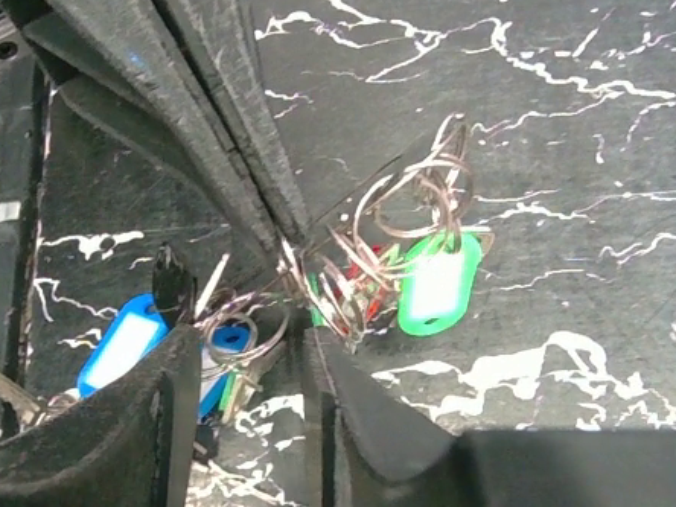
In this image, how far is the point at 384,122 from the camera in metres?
0.282

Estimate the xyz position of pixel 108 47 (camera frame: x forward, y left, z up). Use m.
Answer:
(0.118, 0.042, 0.038)

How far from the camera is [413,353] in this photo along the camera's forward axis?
0.804 ft

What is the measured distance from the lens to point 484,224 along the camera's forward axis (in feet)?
0.865

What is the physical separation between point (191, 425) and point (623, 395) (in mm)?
162

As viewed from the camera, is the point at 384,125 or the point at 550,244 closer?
the point at 550,244

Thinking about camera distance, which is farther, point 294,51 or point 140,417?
point 294,51

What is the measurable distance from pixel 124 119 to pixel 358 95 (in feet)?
0.477

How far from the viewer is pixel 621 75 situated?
0.945 ft

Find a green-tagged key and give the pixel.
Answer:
[439,282]

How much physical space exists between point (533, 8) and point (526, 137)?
67mm

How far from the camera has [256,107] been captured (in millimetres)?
129

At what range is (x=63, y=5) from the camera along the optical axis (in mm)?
114

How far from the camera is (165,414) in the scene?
11.4cm

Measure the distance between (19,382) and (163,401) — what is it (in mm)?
164

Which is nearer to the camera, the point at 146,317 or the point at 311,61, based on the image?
the point at 146,317

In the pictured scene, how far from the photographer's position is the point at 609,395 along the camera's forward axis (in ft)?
0.785

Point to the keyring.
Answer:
(405, 194)

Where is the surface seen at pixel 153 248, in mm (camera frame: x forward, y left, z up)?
(264, 76, 2)
